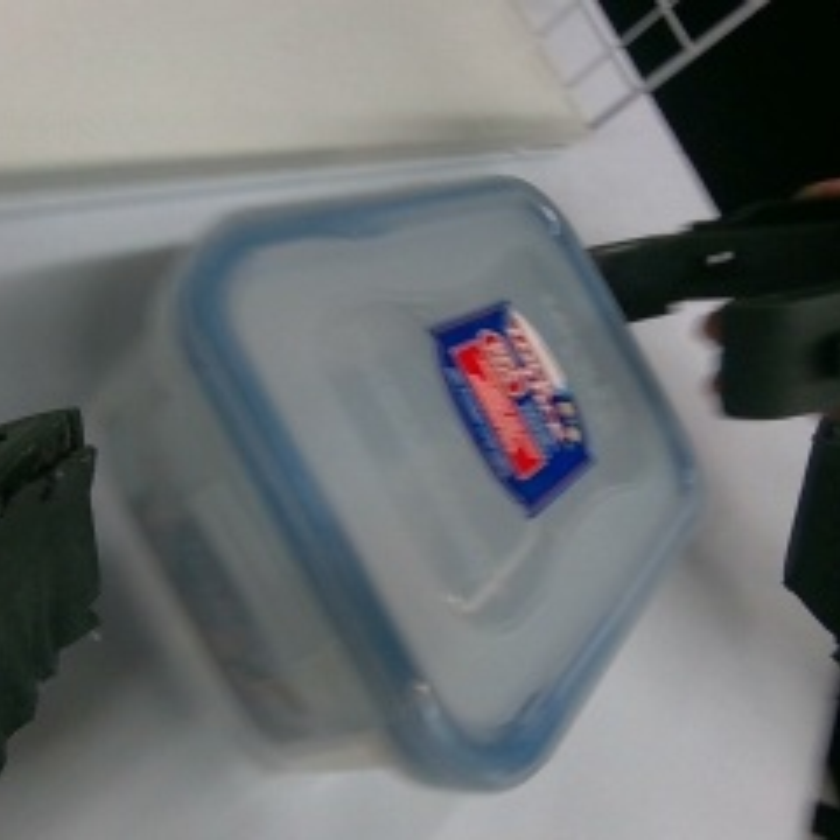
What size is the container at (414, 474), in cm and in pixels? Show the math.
Real span: about 9.3 cm
Opposite edges: (264, 209), (555, 747)
Span in pixels = sqrt((555 - 264)^2 + (747 - 209)^2) = 612 px
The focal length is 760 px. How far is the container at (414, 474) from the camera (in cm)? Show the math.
Distance = focal length * real span / span in pixels = 760 * 9.3 / 612 = 11.5 cm
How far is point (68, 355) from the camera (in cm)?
13.7
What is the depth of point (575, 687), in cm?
12.5
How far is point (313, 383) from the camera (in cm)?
10.6
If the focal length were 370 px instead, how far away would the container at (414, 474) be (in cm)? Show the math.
Distance = focal length * real span / span in pixels = 370 * 9.3 / 612 = 5.6 cm
